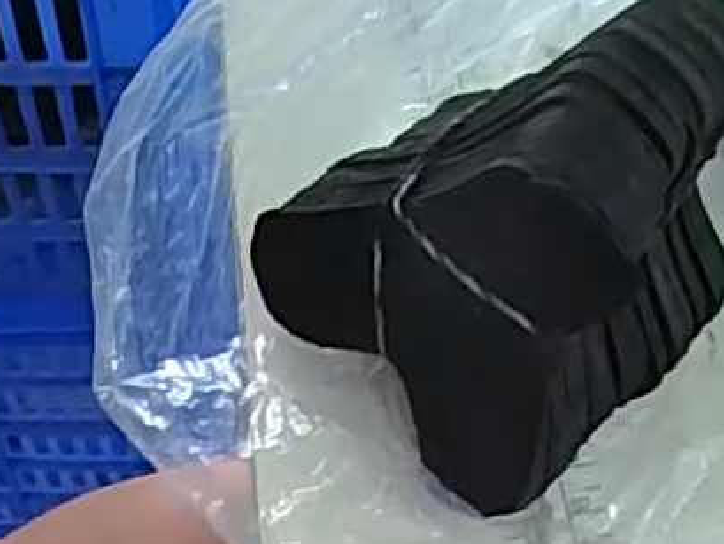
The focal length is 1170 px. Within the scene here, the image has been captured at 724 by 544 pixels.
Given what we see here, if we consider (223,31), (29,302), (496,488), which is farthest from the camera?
(29,302)

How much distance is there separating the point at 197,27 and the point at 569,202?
66mm

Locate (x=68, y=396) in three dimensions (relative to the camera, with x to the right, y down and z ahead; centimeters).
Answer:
(-19.0, 8.0, 74.9)

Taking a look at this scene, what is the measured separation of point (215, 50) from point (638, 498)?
0.12 meters

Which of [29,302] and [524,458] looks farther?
[29,302]

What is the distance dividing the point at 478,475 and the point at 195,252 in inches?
2.67

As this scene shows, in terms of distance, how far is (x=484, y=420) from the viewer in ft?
0.69

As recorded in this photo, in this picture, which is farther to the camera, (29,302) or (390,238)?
(29,302)

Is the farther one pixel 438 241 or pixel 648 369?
pixel 648 369

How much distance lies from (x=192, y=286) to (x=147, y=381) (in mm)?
21

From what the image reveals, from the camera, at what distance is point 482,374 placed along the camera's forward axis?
21.0 centimetres

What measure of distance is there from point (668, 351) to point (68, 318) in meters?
0.48

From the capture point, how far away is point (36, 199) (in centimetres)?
60.7

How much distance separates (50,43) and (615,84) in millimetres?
354

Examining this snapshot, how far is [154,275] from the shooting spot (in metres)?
0.22

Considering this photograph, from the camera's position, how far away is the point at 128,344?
0.22 meters

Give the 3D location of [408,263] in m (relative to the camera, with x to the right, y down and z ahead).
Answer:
(0.008, -0.002, 0.209)

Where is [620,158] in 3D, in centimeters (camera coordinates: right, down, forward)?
(4.1, -1.8, 18.7)

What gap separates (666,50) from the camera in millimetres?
204

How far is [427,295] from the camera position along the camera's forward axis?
0.690 ft

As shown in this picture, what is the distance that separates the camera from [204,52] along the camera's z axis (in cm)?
19.6

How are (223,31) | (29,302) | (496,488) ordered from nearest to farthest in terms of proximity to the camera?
1. (223,31)
2. (496,488)
3. (29,302)

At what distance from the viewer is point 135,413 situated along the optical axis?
8.25 inches
